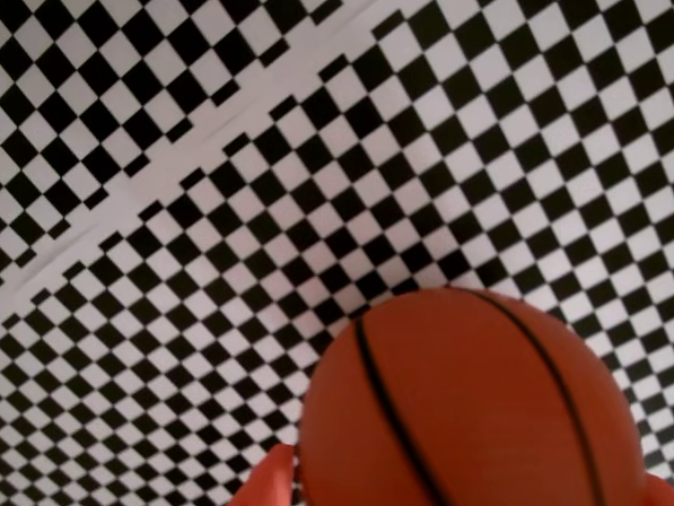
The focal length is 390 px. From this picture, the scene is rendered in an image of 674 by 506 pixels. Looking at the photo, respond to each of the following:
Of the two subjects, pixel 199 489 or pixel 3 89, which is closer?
pixel 3 89

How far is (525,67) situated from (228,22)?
0.188 feet

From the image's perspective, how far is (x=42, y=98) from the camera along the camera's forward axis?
0.261 feet

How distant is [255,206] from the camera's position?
0.287 feet

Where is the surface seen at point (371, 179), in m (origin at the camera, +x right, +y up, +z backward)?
(0.008, 0.016, -0.085)

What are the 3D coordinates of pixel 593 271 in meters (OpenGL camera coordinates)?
(0.061, -0.004, -0.093)

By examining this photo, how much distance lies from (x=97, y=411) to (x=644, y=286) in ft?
0.480

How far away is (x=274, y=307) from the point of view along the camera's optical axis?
0.097m

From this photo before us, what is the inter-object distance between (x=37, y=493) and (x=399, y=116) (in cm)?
15.4

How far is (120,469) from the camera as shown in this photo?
4.60 inches

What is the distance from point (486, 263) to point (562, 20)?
0.050m

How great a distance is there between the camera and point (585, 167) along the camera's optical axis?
8.4cm

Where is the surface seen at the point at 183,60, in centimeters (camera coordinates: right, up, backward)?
(-2.9, 3.7, -7.7)

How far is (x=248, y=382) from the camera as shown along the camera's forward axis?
4.13 inches

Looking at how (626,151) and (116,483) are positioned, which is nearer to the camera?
(626,151)

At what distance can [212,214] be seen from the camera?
0.289 ft

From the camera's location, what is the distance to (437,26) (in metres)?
0.075

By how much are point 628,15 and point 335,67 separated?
0.185 feet

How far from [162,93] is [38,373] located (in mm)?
82

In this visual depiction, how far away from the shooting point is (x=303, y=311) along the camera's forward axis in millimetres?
97

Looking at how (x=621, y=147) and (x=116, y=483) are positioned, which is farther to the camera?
(x=116, y=483)
